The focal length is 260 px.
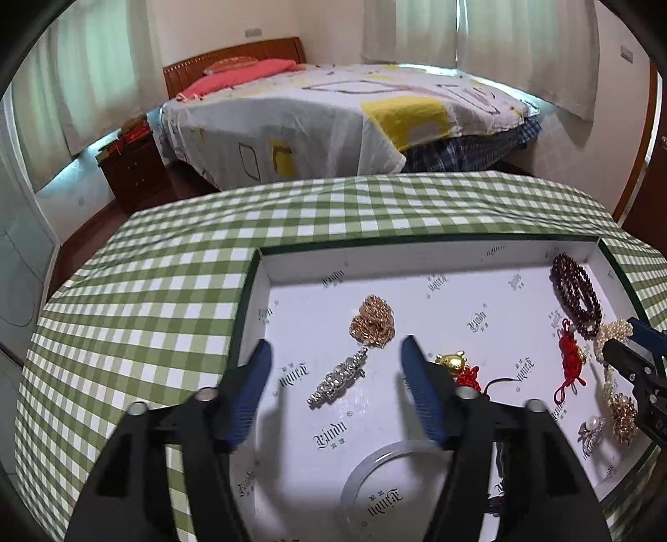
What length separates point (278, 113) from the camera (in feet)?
1.382

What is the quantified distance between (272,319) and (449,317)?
0.391ft

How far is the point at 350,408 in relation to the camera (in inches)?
5.02

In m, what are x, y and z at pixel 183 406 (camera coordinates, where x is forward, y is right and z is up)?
(0.065, -0.050, -0.041)

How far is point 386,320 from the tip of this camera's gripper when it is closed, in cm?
3.9

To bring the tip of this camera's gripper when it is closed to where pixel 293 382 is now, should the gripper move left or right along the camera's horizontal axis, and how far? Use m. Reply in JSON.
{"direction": "left", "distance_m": 0.025}

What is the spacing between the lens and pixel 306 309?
6.73 inches

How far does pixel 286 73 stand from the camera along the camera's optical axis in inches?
53.44

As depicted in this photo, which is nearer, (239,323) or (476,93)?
(239,323)

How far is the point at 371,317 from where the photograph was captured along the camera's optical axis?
153 mm

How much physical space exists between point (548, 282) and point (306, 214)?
23.9 cm

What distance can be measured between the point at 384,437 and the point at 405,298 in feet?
0.304

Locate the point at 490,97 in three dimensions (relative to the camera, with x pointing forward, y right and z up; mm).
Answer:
(736, 653, 774)

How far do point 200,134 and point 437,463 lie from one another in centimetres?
114.4

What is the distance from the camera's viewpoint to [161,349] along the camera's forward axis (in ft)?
0.512

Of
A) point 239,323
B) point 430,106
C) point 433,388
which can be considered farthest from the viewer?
point 430,106

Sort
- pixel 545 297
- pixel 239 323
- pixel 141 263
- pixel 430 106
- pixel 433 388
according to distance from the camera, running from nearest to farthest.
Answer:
pixel 433 388, pixel 239 323, pixel 545 297, pixel 141 263, pixel 430 106

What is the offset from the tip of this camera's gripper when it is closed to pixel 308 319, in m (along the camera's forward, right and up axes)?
(0.036, -0.019, 0.008)

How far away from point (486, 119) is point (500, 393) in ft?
2.456

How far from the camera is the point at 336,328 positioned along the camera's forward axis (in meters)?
0.161

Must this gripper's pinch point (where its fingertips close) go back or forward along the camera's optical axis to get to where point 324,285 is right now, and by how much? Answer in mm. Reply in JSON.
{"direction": "forward", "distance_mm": 52}

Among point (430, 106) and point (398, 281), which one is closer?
point (398, 281)

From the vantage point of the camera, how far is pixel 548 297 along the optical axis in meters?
0.158

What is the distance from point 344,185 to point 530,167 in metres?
1.572

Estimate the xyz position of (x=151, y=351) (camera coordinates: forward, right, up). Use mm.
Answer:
(155, -145, -56)

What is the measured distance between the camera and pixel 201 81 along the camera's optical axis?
4.065 feet

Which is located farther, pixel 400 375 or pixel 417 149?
pixel 417 149
